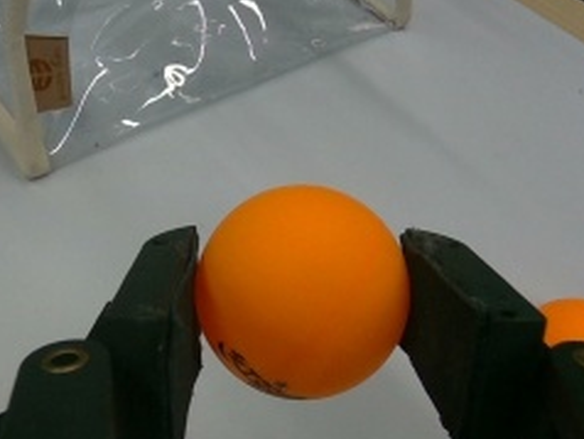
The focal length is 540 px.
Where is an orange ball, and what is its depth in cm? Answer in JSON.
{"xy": [303, 280], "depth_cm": 7.3}
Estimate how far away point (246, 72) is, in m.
0.297
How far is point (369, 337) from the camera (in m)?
0.076
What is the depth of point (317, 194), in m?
0.083
